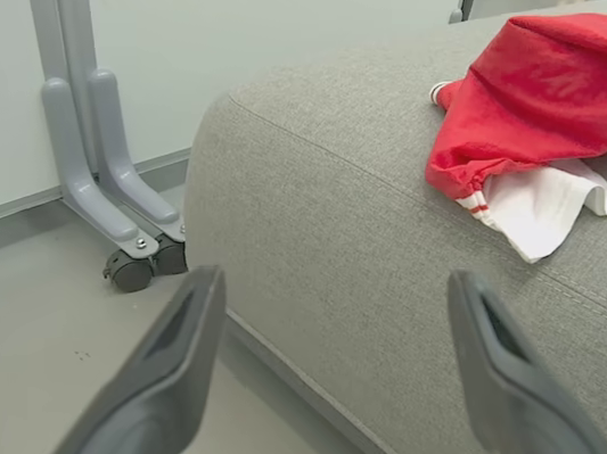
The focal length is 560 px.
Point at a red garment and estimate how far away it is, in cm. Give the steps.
Location: (579, 87)
Opposite edges: (548, 16), (576, 158)
Size in the image = sqrt((576 - 548)^2 + (158 - 16)^2) = 145 px
True size: about 9.4 cm
Depth = focal length * true size / size in the image = 560 * 9.4 / 145 = 36.3 cm
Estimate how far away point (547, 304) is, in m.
0.34
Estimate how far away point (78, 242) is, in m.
0.82
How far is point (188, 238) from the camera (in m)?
0.61
